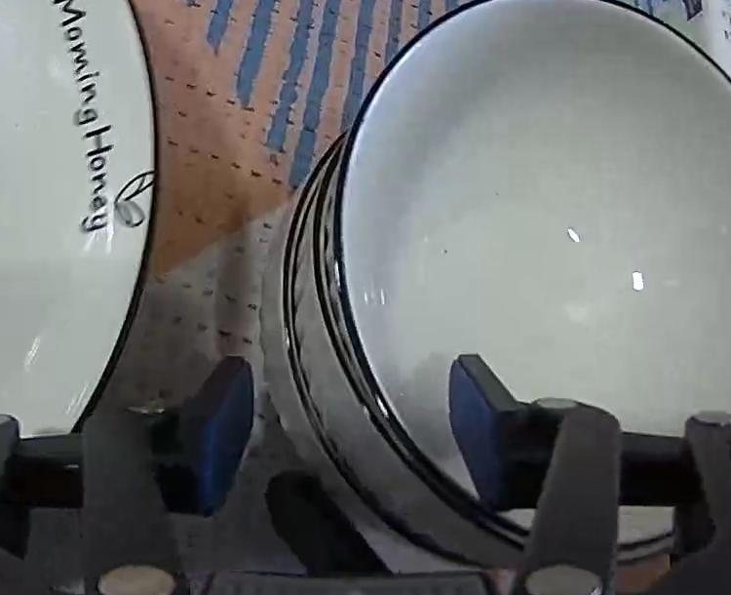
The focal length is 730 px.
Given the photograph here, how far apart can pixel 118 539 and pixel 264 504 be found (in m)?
0.119

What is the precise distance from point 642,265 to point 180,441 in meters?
0.120

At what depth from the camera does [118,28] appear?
0.150 metres

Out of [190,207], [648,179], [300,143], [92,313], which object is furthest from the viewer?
[300,143]

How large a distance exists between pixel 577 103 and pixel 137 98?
3.94 inches

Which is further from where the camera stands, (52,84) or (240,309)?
(240,309)

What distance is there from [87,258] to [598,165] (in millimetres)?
117

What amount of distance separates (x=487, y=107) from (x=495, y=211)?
24mm

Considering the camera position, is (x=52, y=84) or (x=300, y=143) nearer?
(x=52, y=84)

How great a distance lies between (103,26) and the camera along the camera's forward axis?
15.1 cm

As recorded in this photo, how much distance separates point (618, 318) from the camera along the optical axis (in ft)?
0.561

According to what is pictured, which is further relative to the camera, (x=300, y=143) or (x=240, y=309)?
(x=300, y=143)

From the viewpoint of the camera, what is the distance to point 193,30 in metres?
0.215

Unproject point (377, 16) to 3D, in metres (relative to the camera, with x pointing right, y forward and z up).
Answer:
(0.005, 0.255, 0.103)

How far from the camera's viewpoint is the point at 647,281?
168 millimetres

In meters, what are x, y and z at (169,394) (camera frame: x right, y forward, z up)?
(-0.052, 0.188, -0.026)

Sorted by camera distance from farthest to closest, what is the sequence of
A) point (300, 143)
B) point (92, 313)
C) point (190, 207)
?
point (300, 143) → point (190, 207) → point (92, 313)

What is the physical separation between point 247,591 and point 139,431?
0.037 m

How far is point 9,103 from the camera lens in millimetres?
154

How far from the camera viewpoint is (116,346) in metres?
0.136

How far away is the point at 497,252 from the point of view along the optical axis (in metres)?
0.169

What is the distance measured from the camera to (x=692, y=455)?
0.278ft

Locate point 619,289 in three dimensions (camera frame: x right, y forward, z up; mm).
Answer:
(62, 171, 1)
